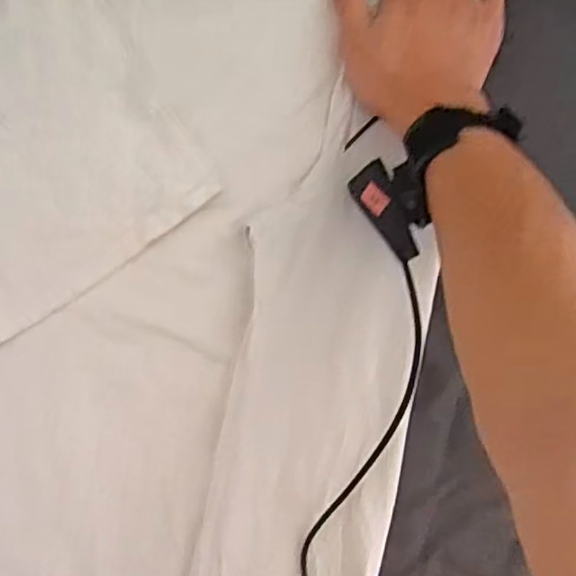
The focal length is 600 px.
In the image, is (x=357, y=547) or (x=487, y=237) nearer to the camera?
(x=487, y=237)

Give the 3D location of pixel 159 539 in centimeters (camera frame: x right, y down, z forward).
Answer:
(-10.4, 20.4, 44.7)

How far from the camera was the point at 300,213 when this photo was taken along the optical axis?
477 mm

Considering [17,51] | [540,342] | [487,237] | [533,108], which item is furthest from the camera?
[533,108]

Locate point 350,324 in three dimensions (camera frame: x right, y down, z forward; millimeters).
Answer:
(44, 33, 482)

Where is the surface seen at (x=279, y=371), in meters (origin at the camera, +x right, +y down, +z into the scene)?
(-0.009, 0.066, 0.461)

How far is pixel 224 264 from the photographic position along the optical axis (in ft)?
1.53

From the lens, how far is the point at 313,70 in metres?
0.50

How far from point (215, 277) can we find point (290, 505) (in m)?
0.19

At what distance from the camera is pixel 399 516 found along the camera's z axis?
474 mm

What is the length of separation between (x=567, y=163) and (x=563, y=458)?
32.6cm

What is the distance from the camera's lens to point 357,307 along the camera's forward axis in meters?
0.48

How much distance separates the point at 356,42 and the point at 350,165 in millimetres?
82

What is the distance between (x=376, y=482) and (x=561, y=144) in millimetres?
297

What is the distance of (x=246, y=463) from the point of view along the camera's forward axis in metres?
0.45

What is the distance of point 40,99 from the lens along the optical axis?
45.0 centimetres

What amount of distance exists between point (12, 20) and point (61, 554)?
39.4cm

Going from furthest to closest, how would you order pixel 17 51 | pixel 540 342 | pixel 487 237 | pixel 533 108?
pixel 533 108 > pixel 17 51 > pixel 487 237 > pixel 540 342

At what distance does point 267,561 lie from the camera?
0.46 meters

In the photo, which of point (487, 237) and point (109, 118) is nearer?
point (487, 237)

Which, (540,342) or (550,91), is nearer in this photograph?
(540,342)

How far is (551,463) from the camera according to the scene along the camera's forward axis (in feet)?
0.89

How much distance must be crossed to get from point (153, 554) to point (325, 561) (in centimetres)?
14.1
